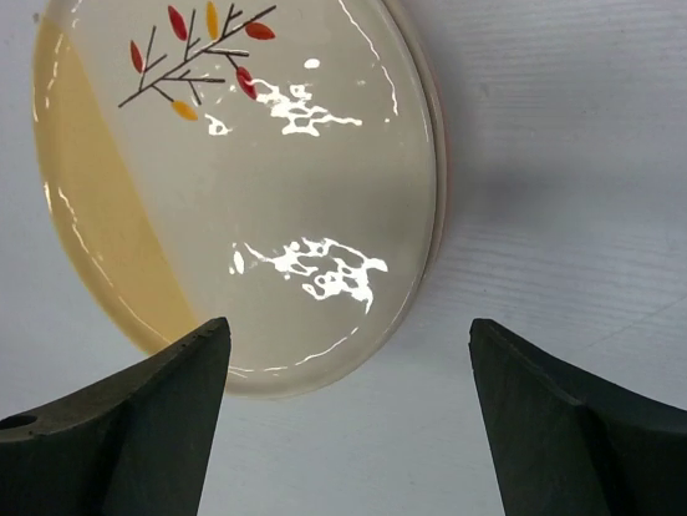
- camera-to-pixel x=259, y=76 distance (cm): 18.7
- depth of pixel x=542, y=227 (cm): 20.1
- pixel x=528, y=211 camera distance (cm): 20.1
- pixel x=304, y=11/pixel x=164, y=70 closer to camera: pixel x=304, y=11
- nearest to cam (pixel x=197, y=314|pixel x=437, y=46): pixel x=437, y=46
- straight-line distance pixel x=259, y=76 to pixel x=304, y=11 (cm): 3.0
